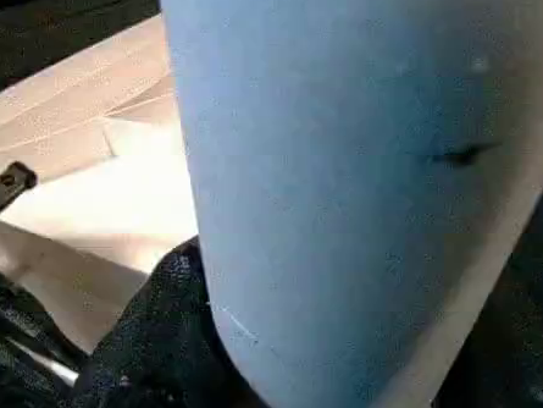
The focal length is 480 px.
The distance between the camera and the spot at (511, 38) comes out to 4cm.
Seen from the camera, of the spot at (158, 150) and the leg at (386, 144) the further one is the spot at (158, 150).
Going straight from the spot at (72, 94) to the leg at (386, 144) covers 47cm.
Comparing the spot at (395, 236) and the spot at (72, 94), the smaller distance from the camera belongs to the spot at (395, 236).
